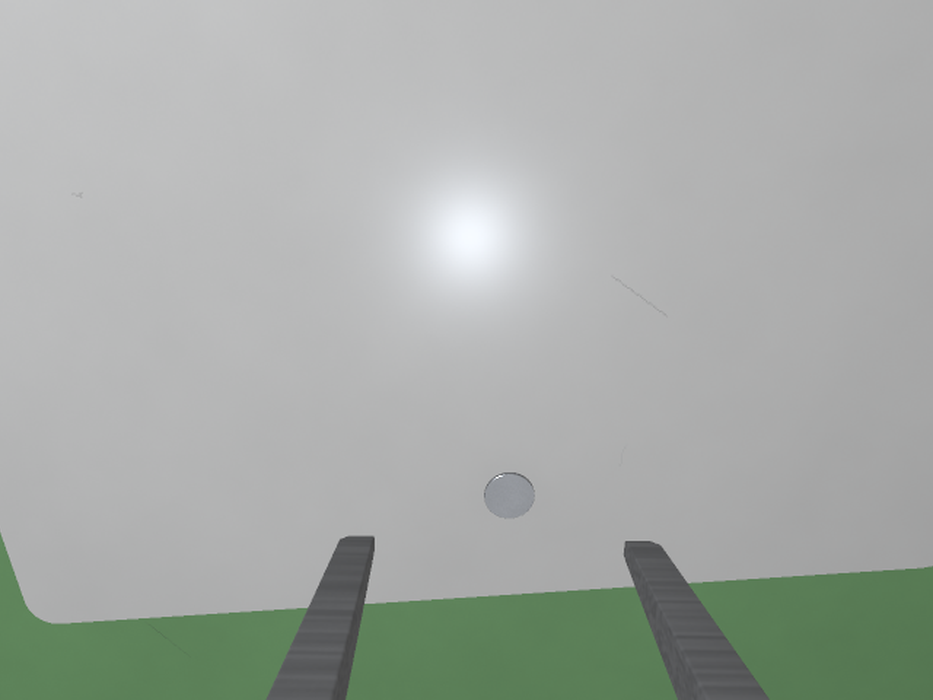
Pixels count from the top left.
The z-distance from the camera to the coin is 0.250 metres.
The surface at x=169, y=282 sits 0.168 metres from the gripper's fingertips.
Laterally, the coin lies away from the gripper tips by 0.013 metres right.
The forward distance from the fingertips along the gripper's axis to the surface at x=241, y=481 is 0.118 metres.
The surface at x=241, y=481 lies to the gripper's left.
